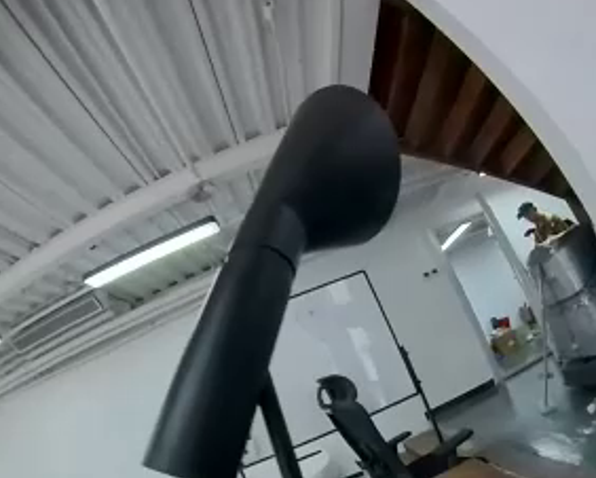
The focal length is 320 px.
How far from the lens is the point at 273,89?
2.184 m

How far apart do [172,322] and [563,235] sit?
3.870m

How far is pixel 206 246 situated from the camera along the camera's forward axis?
11.273 ft

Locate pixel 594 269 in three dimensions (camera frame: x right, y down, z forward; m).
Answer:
(2.025, 0.071, 1.725)

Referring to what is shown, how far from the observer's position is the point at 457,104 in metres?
2.278

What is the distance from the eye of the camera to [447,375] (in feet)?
10.422

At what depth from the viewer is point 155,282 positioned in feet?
11.783

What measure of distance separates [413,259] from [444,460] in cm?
287.5

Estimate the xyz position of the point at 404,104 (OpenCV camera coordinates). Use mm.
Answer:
(784, -1046, 2401)

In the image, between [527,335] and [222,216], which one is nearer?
[222,216]

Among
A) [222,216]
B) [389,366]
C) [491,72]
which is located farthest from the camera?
[222,216]

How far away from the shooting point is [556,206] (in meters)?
3.814

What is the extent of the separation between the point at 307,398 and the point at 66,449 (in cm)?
345.3

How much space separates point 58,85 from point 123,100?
1.224 ft

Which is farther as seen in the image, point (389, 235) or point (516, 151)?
point (389, 235)

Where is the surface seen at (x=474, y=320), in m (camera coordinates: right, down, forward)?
(2.132, 0.886, 3.441)

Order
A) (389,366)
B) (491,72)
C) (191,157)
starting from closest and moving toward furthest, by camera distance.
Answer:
(491,72) < (389,366) < (191,157)

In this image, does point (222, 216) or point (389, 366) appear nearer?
point (389, 366)

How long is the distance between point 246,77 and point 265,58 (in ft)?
0.536

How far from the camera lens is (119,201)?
2308 millimetres

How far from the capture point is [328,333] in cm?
196.3

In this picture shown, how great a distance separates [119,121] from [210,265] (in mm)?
2223

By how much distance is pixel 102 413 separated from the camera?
10.022 ft
